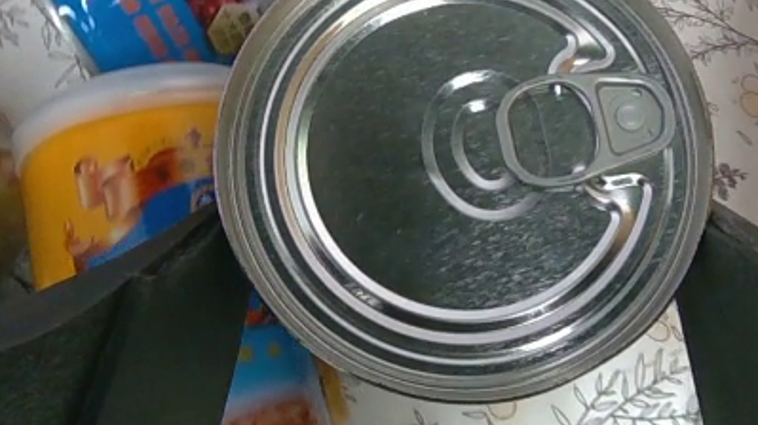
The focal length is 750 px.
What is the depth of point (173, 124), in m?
0.169
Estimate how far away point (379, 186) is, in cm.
12.6
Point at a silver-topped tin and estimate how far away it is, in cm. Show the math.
Position in the image: (464, 135)
Opposite edges: (233, 74), (694, 247)
Span in pixels = √((694 − 233)² + (247 − 74)²) = 492 px
Real span ≈ 8.3 cm
Depth = focal length × real span ÷ span in pixels = 750 × 8.3 ÷ 492 = 12.7 cm
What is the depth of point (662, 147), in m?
0.127
